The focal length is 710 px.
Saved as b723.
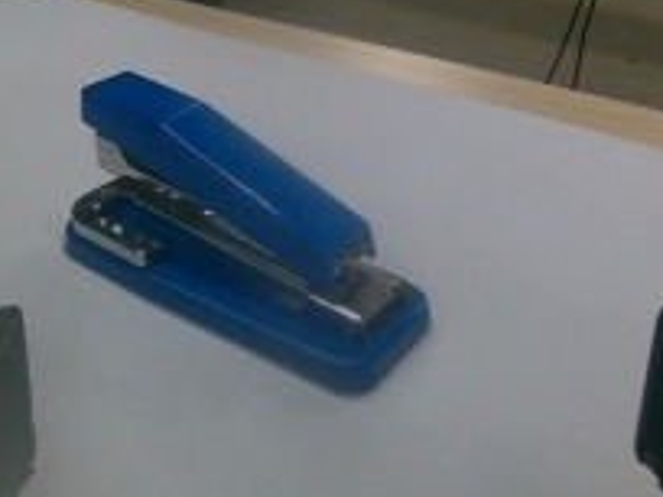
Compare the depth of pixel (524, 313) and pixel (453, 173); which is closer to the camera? Pretty sure it's pixel (524, 313).
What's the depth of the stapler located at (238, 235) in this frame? About 229 millimeters from the camera.
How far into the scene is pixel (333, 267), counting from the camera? The depth is 207 millimeters.
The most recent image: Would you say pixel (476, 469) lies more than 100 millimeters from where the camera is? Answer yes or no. yes
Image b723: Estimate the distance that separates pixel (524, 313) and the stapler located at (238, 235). approx 99 millimeters
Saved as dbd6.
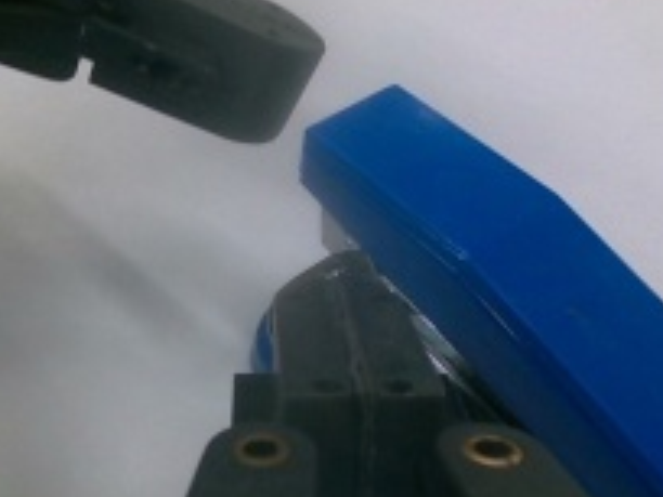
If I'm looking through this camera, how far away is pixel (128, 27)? The depth is 127 millimeters.
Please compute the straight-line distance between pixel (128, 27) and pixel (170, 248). About 75 millimeters, straight-line.
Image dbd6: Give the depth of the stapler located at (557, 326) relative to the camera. I'd estimate 106 millimeters.
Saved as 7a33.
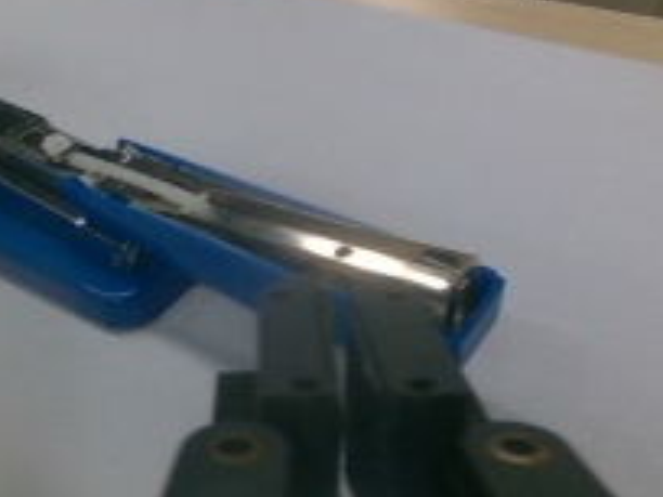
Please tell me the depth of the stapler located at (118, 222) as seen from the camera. Maybe 177 millimeters.
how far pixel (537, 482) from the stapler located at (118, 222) 138 millimeters
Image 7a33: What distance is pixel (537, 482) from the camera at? 63 millimeters from the camera.
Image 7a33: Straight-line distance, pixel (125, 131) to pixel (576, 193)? I'd say 159 millimeters.
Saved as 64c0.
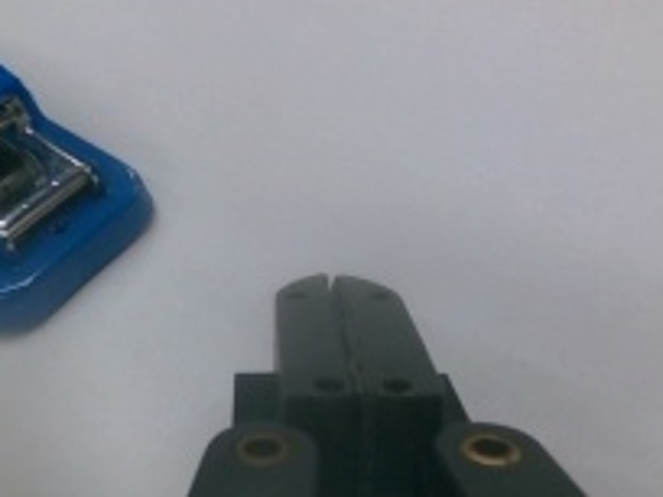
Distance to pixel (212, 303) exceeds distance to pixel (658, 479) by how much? It's 21 millimeters farther away.
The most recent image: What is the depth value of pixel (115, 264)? 154 millimeters, roughly.
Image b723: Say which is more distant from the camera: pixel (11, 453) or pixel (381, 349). Probably pixel (381, 349).
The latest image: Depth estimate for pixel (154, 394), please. It's roughly 133 millimeters from the lens.
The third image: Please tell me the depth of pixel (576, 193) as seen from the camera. Roughly 229 millimeters.
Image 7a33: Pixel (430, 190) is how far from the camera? Estimated at 231 millimeters.
